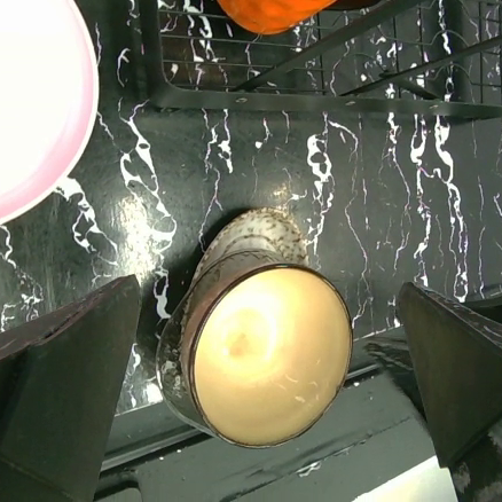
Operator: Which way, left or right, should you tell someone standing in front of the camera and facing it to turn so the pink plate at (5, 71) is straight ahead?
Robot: right
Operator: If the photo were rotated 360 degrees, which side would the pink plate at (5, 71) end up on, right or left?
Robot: left
